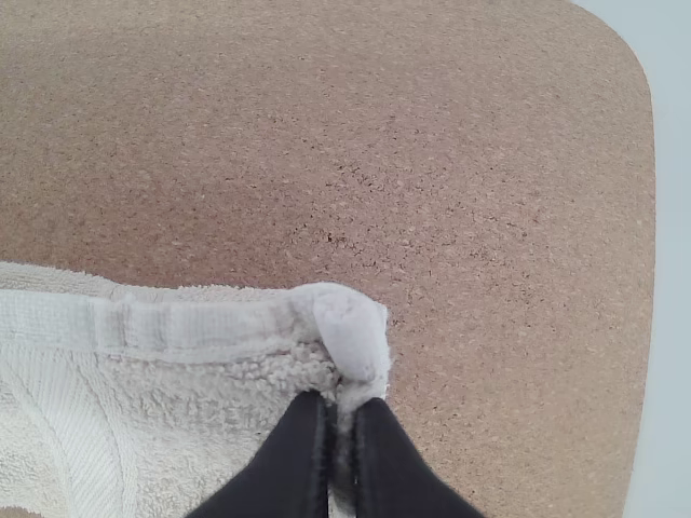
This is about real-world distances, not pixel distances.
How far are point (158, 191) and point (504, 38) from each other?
0.152 meters

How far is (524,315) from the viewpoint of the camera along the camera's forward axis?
0.203 meters

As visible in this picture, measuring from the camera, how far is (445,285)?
0.202 m

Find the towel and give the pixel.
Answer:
(194, 399)

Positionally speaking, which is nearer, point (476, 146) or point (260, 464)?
point (260, 464)

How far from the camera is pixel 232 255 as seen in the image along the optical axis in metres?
0.197

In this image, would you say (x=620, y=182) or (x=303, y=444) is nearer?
(x=303, y=444)

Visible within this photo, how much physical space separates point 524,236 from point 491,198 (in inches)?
0.73

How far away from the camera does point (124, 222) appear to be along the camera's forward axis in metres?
0.196

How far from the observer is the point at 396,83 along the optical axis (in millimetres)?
215

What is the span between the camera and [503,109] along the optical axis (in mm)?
218

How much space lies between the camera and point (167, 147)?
0.662 ft

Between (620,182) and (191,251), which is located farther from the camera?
(620,182)

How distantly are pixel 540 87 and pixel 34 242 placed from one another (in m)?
0.207

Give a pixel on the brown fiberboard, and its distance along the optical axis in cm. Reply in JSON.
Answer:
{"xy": [216, 232], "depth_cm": 19.8}

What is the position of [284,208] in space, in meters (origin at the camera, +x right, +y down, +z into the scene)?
(-0.023, -0.022, 0.202)

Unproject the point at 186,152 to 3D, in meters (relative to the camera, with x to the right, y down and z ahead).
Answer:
(-0.060, -0.043, 0.202)

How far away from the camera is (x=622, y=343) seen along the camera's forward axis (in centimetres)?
20.6

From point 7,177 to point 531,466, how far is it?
8.95 inches
